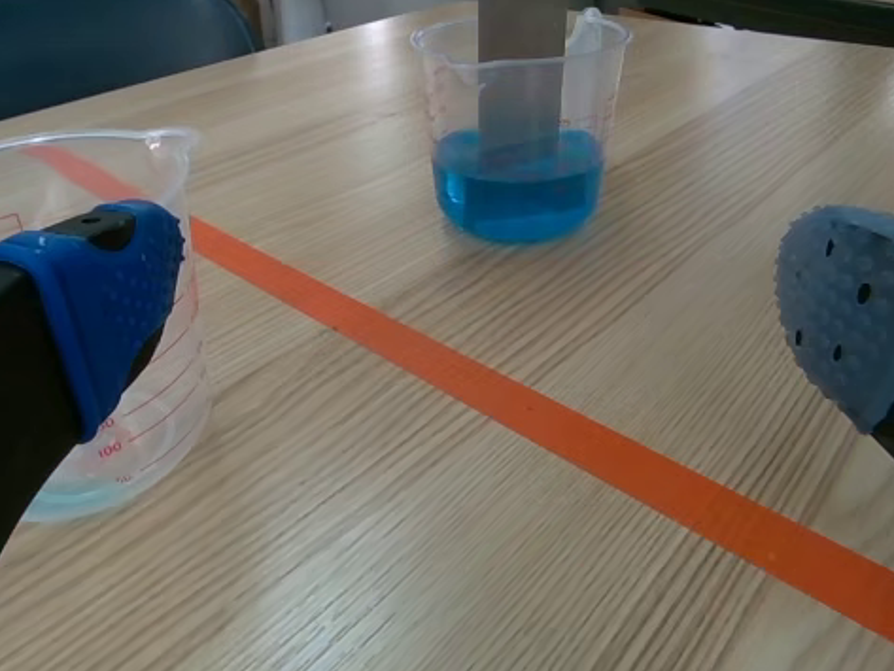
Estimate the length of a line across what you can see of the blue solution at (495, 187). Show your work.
Actual size ≈ 7.4 cm
Endpoints: (435, 187), (600, 187)
Apparent size = 600 − 435 = 165 px
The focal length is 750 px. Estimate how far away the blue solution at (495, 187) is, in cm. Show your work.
Distance from the camera = focal length × actual size ÷ apparent size = 750 × 7.4 ÷ 165 = 33.6 cm
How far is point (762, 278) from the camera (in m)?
0.300
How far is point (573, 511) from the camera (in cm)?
20.0
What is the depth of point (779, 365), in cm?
25.1
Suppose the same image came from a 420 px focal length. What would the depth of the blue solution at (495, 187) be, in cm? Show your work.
Distance from the camera = focal length × actual size ÷ apparent size = 420 × 7.4 ÷ 165 = 18.8 cm
